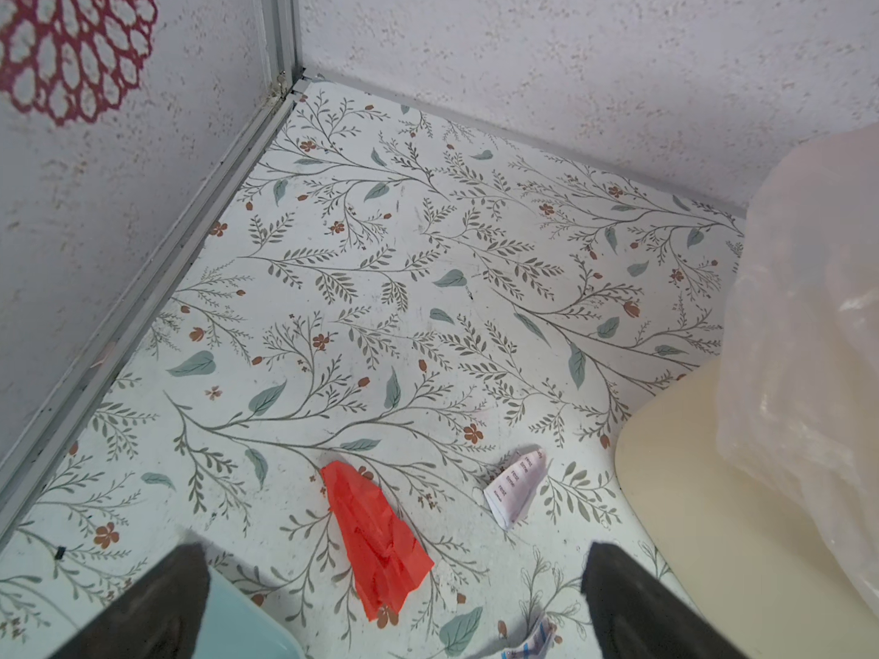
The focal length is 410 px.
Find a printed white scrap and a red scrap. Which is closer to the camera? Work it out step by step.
Printed white scrap: at (513, 485), depth ≈ 29.4 cm
Red scrap: at (374, 540), depth ≈ 26.6 cm
Compare the depths: 26.6 < 29.4
Answer: red scrap
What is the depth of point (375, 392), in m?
0.32
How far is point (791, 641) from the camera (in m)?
0.22
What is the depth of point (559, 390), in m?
0.34
